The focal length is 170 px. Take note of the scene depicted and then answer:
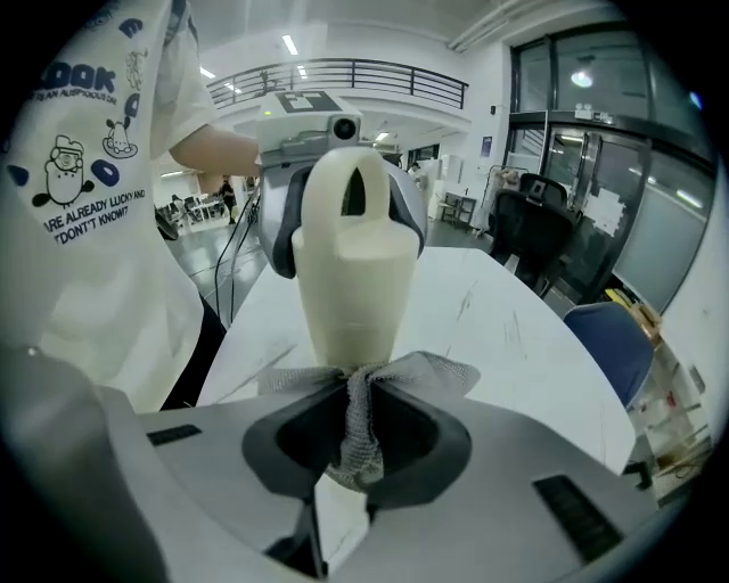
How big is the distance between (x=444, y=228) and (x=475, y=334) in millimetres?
3760

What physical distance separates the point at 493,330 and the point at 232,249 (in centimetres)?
301.3

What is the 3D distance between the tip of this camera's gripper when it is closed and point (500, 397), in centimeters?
21.4

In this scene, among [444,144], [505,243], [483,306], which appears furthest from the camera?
[444,144]

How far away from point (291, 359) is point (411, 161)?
5472 mm

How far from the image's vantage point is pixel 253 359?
0.671 feet

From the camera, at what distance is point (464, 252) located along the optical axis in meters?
0.521

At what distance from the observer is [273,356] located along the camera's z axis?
211 mm

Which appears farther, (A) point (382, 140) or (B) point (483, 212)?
(A) point (382, 140)

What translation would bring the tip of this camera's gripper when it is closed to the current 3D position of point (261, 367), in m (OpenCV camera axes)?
(-0.123, 0.041, 0.090)

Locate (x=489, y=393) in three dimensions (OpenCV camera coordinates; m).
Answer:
(0.166, 0.127, 0.174)

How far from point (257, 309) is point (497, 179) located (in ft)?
12.591

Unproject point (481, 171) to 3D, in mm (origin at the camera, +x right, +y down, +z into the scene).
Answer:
(2436, -2515, 2603)

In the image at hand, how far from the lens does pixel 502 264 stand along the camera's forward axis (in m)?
0.978

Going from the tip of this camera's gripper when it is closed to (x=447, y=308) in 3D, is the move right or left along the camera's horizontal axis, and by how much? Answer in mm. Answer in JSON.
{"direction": "right", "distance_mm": 171}

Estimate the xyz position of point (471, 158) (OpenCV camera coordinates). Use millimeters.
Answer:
(2366, -2941, 2734)

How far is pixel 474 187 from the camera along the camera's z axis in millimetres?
2869

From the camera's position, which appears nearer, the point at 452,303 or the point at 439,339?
the point at 439,339

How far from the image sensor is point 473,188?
2905mm

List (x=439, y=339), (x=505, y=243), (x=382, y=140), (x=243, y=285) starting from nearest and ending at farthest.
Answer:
(x=439, y=339) < (x=505, y=243) < (x=243, y=285) < (x=382, y=140)

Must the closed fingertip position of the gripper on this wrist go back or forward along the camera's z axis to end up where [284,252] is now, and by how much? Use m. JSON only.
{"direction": "back", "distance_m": 0.033}

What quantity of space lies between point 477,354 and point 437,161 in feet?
16.112

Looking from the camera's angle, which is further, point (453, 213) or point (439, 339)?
point (453, 213)

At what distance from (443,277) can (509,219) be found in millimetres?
917

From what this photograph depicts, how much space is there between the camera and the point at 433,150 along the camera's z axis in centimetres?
357.5

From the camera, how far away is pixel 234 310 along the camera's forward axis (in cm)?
134.6

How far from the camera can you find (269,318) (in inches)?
10.48
